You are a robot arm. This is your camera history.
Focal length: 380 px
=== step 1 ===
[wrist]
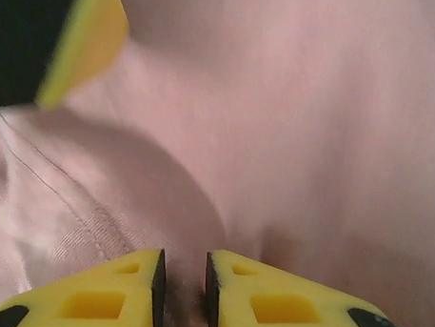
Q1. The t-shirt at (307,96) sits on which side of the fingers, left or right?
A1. right

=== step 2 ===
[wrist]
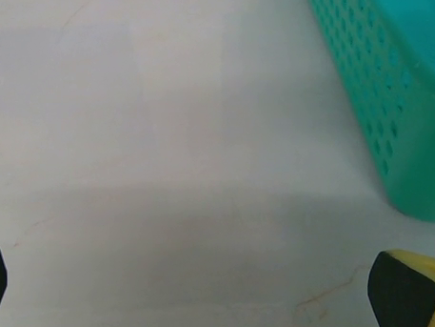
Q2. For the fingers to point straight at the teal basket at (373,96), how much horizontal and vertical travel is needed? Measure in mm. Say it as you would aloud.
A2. right eighty-two millimetres, then up fourteen millimetres

